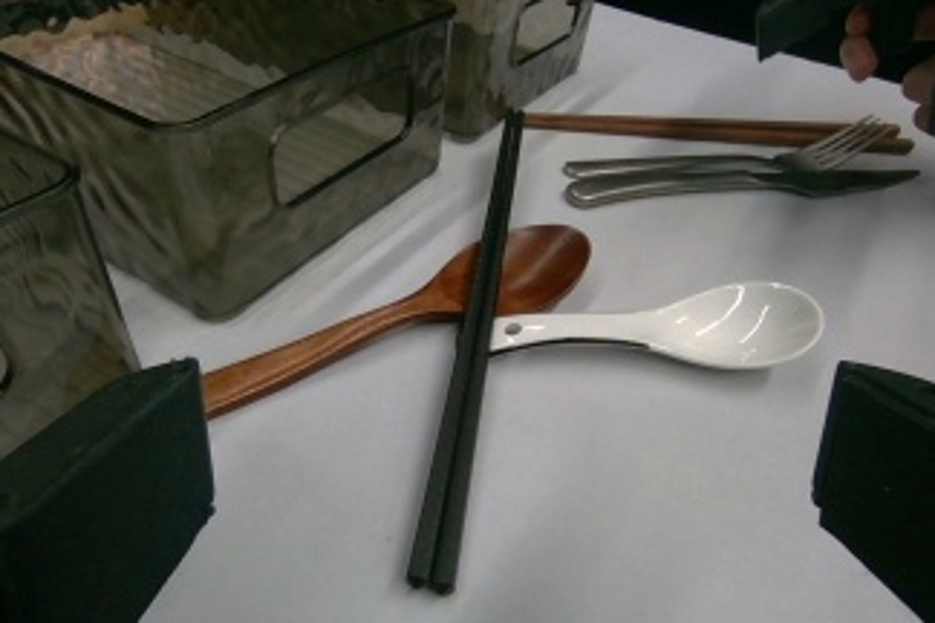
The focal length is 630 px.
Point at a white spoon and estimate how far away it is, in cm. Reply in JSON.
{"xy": [745, 324], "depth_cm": 23.6}
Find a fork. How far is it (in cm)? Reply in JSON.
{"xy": [849, 142], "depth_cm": 36.1}
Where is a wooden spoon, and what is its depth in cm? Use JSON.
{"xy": [546, 258], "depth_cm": 24.5}
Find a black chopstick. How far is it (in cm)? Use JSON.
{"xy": [445, 503], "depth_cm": 17.8}
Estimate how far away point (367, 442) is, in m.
0.197
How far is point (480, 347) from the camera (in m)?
0.216
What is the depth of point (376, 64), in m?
0.233
